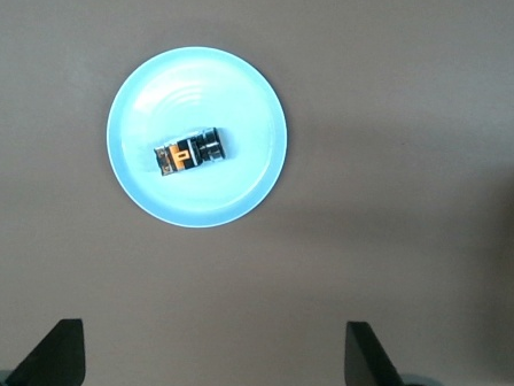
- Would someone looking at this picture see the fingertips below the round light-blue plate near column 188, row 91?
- Yes.
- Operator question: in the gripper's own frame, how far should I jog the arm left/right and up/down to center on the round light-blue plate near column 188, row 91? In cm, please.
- Shift 4.6 centimetres left and 12.5 centimetres up.
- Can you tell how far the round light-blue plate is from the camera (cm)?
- It's 46.3 centimetres away.
